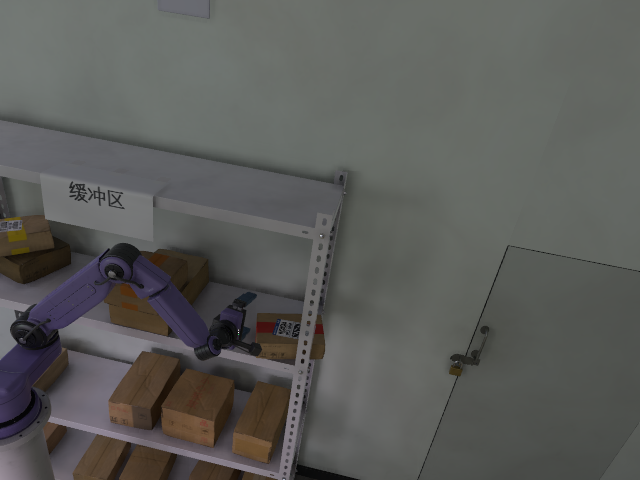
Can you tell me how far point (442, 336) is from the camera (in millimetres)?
1543

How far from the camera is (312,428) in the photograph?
6.106 feet

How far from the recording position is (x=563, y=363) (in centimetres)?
151.1

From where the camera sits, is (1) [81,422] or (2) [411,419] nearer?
(1) [81,422]

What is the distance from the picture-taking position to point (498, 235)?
1.343 meters

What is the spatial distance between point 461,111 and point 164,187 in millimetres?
801

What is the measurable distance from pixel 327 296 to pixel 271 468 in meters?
0.608

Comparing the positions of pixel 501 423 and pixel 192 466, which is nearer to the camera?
pixel 501 423

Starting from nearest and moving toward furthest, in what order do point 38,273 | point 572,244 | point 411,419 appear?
1. point 572,244
2. point 38,273
3. point 411,419

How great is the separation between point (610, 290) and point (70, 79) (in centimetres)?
173.8

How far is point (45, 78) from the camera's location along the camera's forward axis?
135.8 centimetres

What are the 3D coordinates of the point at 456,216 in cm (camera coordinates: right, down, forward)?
(40.4, -7.0, 133.8)

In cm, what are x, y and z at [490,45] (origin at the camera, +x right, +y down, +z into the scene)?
(42.3, -48.2, 112.0)

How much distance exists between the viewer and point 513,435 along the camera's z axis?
1.694 m

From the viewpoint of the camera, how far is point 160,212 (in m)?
1.506

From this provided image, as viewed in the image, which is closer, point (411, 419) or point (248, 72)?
point (248, 72)

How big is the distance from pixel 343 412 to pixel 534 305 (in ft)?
2.740

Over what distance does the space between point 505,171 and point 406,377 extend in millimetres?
823

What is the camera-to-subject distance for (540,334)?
1475 millimetres

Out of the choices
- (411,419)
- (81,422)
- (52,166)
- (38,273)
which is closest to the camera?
(52,166)

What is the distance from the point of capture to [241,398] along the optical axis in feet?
5.780

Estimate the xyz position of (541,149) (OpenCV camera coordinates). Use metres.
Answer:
(0.594, -0.243, 1.212)

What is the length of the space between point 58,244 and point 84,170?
47.0 cm
